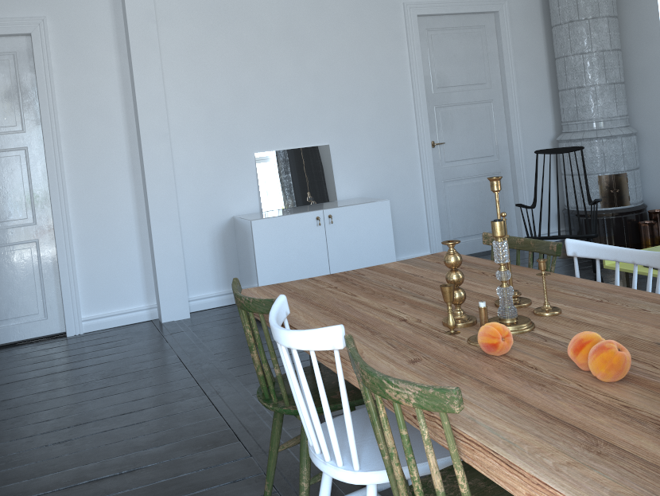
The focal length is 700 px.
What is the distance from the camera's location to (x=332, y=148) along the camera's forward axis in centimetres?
620

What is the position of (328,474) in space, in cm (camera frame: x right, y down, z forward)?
(-1, 60, 197)

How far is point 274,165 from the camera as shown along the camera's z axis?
5.99 meters

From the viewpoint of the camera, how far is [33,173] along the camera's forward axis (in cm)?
532

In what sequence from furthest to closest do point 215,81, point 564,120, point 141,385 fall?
point 564,120 → point 215,81 → point 141,385

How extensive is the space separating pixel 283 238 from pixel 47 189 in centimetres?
188

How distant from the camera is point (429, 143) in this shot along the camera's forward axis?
6.54m

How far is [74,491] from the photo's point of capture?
116 inches

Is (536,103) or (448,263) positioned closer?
(448,263)

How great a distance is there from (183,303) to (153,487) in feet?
9.19

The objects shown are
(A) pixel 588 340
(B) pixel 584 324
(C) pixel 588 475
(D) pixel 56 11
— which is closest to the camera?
(C) pixel 588 475

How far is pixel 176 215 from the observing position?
5.53m

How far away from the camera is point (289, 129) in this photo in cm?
602

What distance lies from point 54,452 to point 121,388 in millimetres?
806

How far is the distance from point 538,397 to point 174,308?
440 centimetres

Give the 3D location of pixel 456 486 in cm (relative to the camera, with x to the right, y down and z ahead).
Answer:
(30, 56, 178)

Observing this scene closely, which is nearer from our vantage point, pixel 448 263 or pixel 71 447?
pixel 448 263

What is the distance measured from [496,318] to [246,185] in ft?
13.4

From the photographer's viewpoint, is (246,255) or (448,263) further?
(246,255)

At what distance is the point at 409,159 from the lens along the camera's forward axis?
6509 mm

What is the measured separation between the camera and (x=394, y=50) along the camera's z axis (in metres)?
6.34

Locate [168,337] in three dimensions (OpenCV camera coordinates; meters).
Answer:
(-1.16, 0.64, 5.13)

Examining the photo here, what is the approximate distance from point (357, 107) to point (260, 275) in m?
1.84
